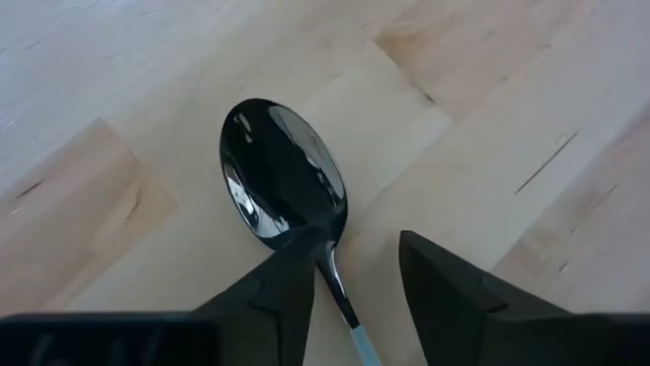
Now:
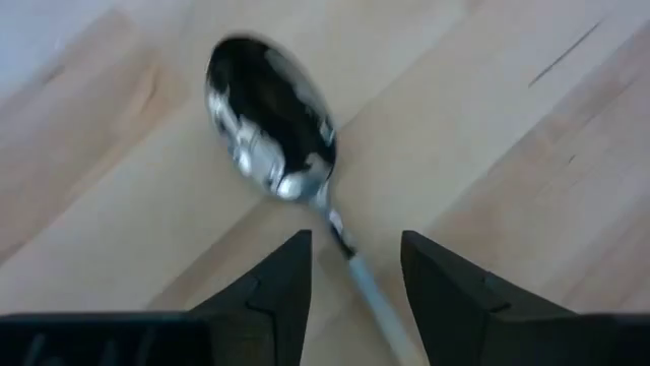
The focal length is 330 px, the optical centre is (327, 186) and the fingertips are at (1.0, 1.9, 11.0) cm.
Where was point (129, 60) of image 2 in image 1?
[114, 171]
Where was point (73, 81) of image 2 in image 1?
[52, 195]
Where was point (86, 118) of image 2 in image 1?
[64, 232]
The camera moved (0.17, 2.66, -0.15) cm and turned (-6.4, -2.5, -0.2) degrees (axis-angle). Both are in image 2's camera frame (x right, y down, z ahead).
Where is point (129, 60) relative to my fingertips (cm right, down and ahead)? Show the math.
Same point in image 1: (114, 171)
Lens distortion: small
With the camera's turn undone = (114, 171) rotated by (6.4, 2.5, 0.2) degrees = (132, 134)
Disparity in y = 134 - 60 = 74 px
Pixels from centre = 134 - 186 = -52 px
Depth = (focal length * move down - pixels from centre * move ahead) / disparity = (330 * 2.66 - (-52) * (-0.15)) / 74 = (877.8 - 7.8) / 74 = 870 / 74 = 11.8 cm
Right of the camera = (x - centre x) * depth / focal length = (129 - 327) * 11.8 / 330 = -7.1 cm
Down from the camera = (y - centre y) * depth / focal length = (60 - 186) * 11.8 / 330 = -4.5 cm
From the fingertips = (right, down, depth) - fingertips = (-7.1, -4.5, 11.8) - (1.0, 1.9, 11.0) = (-8.1, -6.4, 0.8) cm
Would closing now pinch that exact spot? no
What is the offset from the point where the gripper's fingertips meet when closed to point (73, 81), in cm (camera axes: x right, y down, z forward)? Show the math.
Same point in image 1: (52, 195)
Lens distortion: small
With the camera's turn undone = (52, 195) rotated by (6.4, 2.5, 0.2) degrees = (75, 157)
Disparity in y = 157 - 81 = 76 px
Pixels from centre = 157 - 186 = -29 px
Depth = (focal length * move down - pixels from centre * move ahead) / disparity = (330 * 2.66 - (-29) * (-0.15)) / 76 = (877.8 - 4.35) / 76 = 873.45 / 76 = 11.5 cm
Right of the camera ≈ -9.0 cm
Down from the camera ≈ -3.7 cm
From the fingertips = (right, down, depth) - fingertips = (-9.0, -3.7, 11.5) - (1.0, 1.9, 11.0) = (-10.0, -5.6, 0.5) cm
Would closing now pinch that exact spot? no
